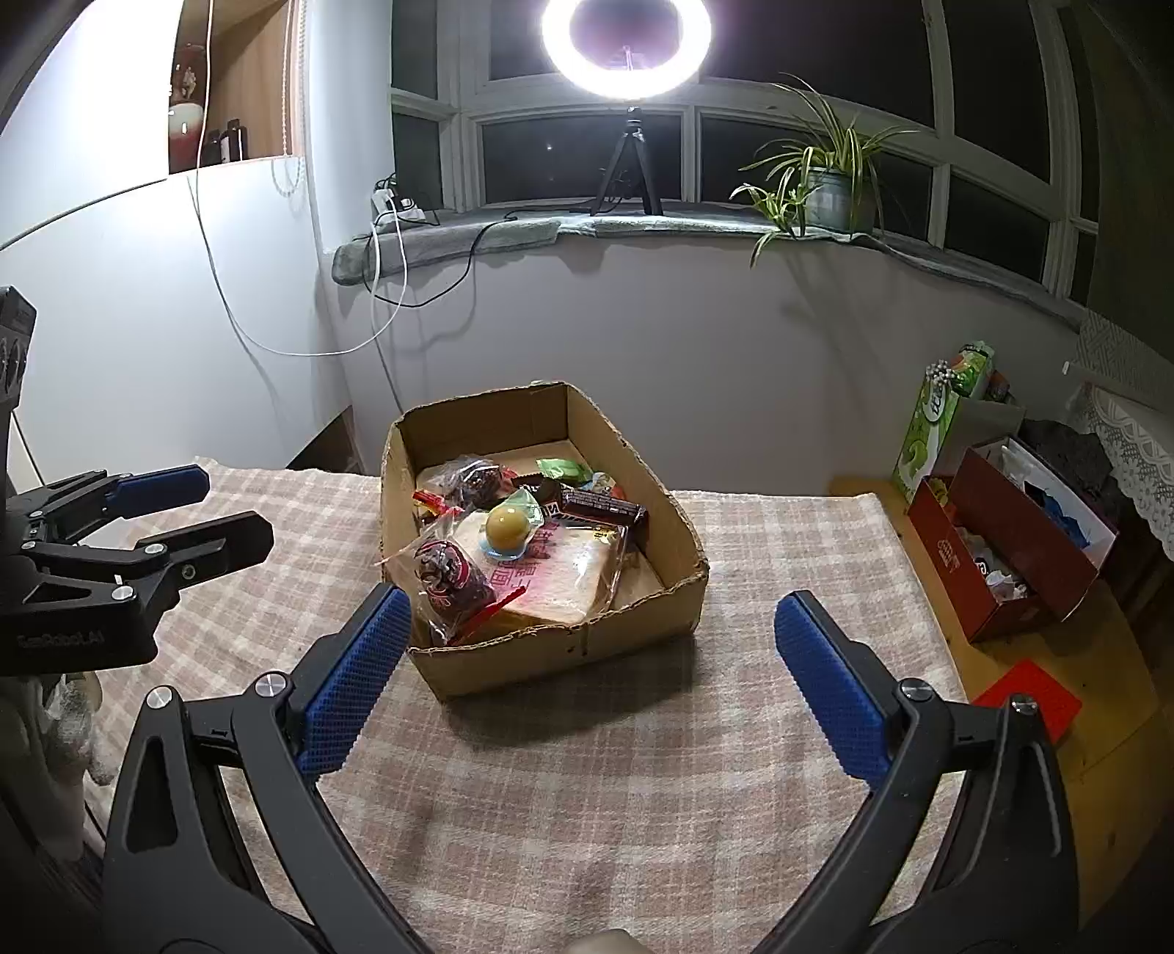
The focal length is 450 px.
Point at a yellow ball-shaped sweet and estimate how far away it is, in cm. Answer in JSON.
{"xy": [507, 525], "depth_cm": 25.7}
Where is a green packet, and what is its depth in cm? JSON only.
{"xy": [577, 468], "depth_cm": 38.2}
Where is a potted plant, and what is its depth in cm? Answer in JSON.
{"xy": [825, 187], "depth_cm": 49.0}
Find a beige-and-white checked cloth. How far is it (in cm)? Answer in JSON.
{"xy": [666, 793], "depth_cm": 17.4}
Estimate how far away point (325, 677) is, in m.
0.07
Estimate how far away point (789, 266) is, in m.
0.59
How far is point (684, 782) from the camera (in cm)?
17.8
